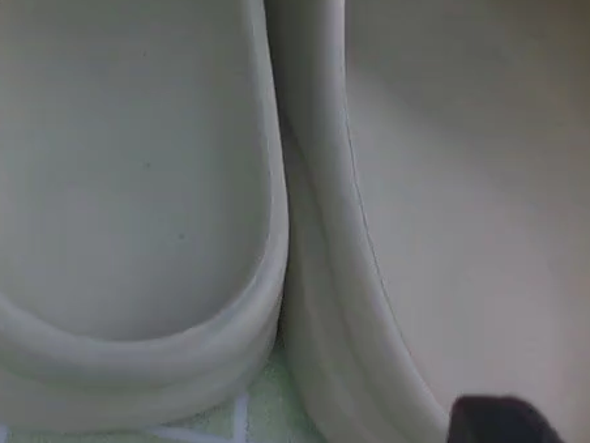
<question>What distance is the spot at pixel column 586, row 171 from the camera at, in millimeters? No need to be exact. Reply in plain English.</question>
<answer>The spot at pixel column 586, row 171 sits 309 mm from the camera.</answer>
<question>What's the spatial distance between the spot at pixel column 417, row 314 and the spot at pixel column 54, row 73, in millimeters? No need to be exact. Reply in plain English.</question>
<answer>The 3D distance between the spot at pixel column 417, row 314 and the spot at pixel column 54, row 73 comes to 109 mm.</answer>
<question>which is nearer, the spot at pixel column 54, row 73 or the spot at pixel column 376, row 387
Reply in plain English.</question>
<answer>Out of the spot at pixel column 54, row 73 and the spot at pixel column 376, row 387, closest to the camera is the spot at pixel column 376, row 387.</answer>
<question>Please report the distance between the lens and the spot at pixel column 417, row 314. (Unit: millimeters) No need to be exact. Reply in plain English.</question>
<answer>Relative to the camera, the spot at pixel column 417, row 314 sits at a depth of 291 mm.</answer>
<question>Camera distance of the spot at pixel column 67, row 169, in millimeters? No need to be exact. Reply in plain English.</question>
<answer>The depth of the spot at pixel column 67, row 169 is 273 mm.</answer>
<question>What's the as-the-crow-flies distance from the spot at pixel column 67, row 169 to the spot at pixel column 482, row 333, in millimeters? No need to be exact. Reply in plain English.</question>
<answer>The distance separating the spot at pixel column 67, row 169 and the spot at pixel column 482, row 333 is roughly 107 mm.</answer>
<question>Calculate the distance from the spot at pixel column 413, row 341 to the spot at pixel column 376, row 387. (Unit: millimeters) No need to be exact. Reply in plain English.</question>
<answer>The distance of the spot at pixel column 413, row 341 from the spot at pixel column 376, row 387 is about 39 mm.</answer>
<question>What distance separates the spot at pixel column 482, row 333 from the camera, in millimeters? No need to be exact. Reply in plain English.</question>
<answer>In this image, the depth of the spot at pixel column 482, row 333 is roughly 290 mm.</answer>
